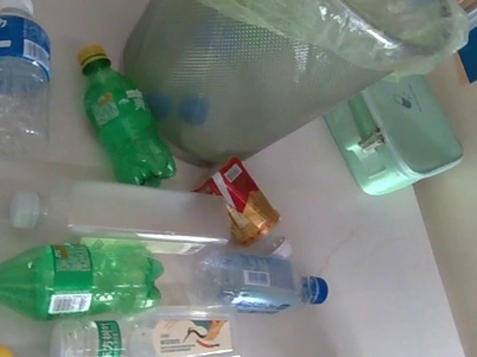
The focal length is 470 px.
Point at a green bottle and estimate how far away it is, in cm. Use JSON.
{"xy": [119, 115], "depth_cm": 45.9}
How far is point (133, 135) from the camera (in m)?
0.46
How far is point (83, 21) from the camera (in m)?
0.55
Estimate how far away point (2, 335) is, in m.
0.38
